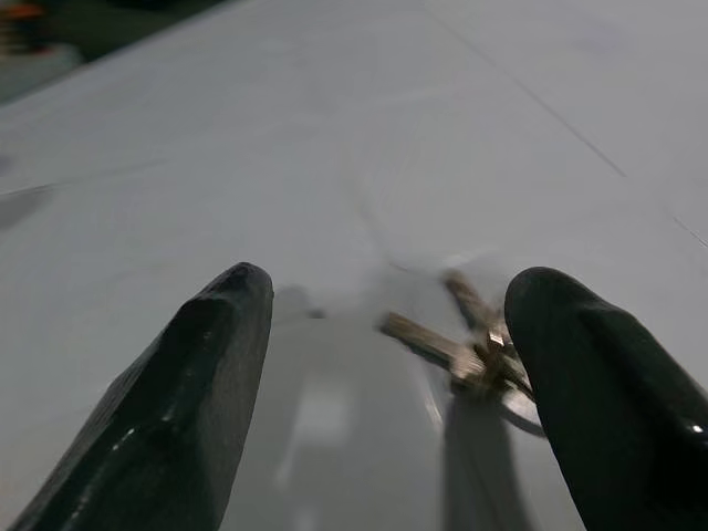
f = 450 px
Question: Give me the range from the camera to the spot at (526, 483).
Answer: Looks like 9.3 centimetres.

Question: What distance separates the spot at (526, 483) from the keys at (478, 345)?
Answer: My estimate is 3.3 centimetres.

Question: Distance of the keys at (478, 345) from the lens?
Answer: Looks like 11.5 centimetres.

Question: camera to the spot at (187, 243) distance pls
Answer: Maybe 14.7 centimetres.

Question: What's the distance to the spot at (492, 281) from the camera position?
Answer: I'd say 13.1 centimetres.

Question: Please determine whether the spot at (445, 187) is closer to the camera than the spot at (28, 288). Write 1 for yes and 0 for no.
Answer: 0

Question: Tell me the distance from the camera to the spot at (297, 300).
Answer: 12.8 centimetres.

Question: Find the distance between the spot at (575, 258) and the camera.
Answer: The camera is 13.7 centimetres from the spot at (575, 258).

